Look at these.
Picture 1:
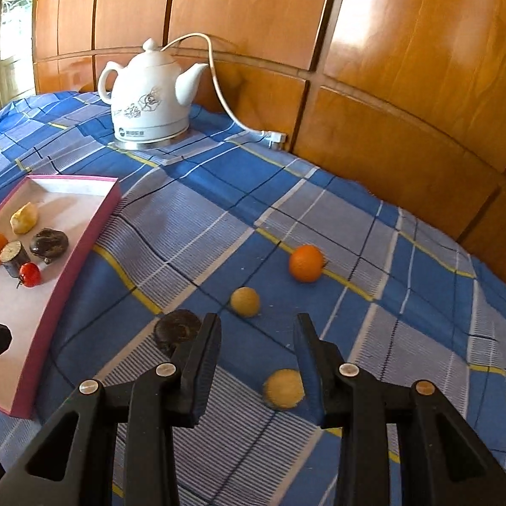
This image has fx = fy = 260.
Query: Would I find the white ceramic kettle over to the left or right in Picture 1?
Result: left
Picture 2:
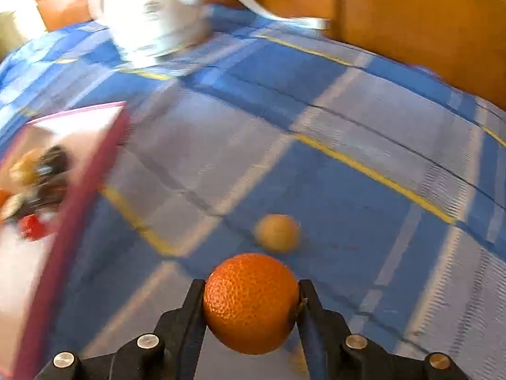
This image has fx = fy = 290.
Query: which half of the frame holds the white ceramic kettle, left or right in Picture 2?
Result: left
